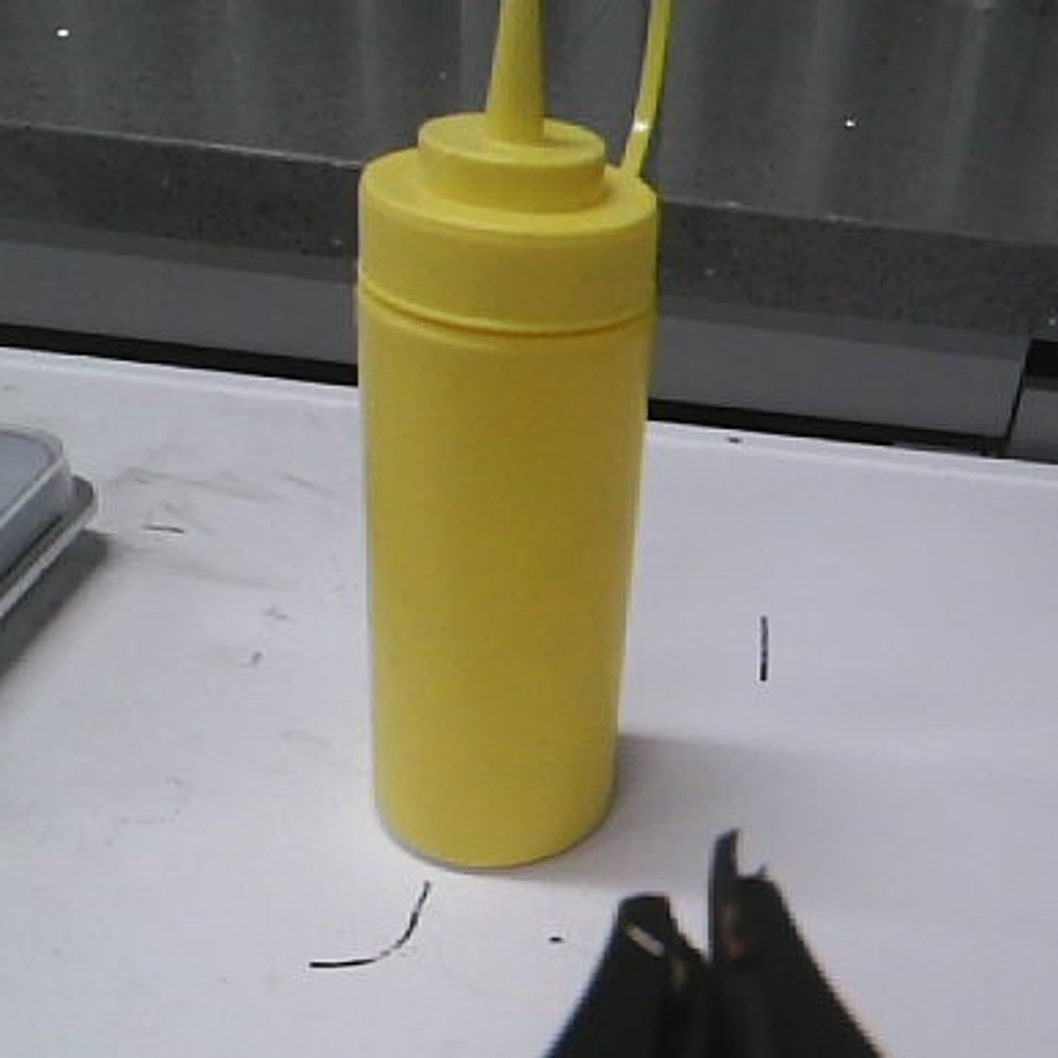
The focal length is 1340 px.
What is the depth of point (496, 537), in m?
0.283
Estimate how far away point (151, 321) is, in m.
0.565
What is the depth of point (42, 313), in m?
0.566
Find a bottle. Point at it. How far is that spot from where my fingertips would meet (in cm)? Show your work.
Where the fingertips would meet: at (711, 994), depth ~ 11.7 cm
Bottle: at (498, 507), depth ~ 27.9 cm
Ahead = object depth - fingertip depth = 27.9 - 11.7 = 16.2 cm
Right of the fingertips ~ -4.0 cm
Down from the fingertips ~ -5.6 cm
Straight-line distance = sqrt(ahead**2 + right**2 + down**2) = sqrt(16.2**2 + (-4.0)**2 + (-5.6)**2) = 17.6 cm
